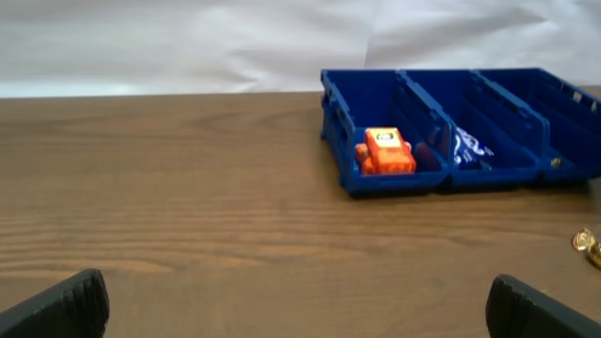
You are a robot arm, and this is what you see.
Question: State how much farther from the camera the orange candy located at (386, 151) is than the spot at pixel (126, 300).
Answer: 10.4cm

